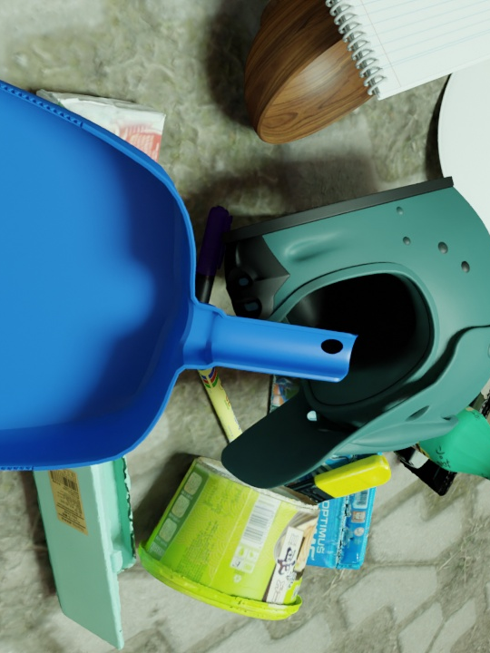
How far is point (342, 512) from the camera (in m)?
0.79
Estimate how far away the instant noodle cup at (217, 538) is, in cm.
71.2
